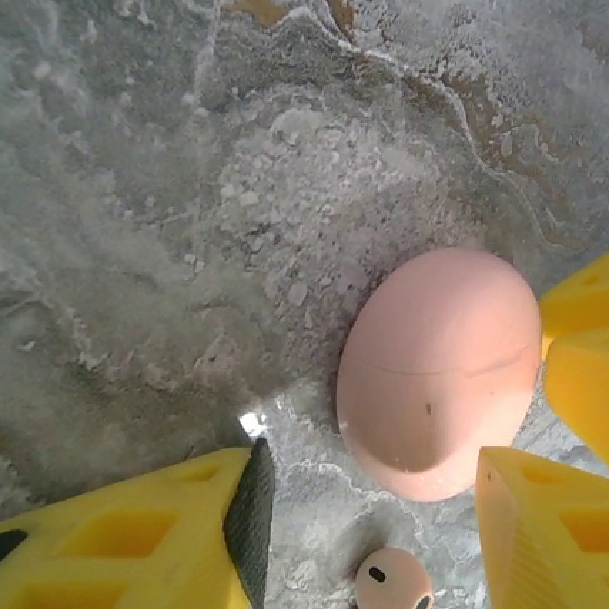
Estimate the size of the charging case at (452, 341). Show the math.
Real size ≈ 4.7 cm
Endpoints: (385, 488), (491, 256)
Apparent size = √((491 - 385)² + (488 - 256)²) = 255 px
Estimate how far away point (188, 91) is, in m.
0.08
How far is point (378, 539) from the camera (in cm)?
12.5
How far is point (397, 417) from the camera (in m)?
0.09
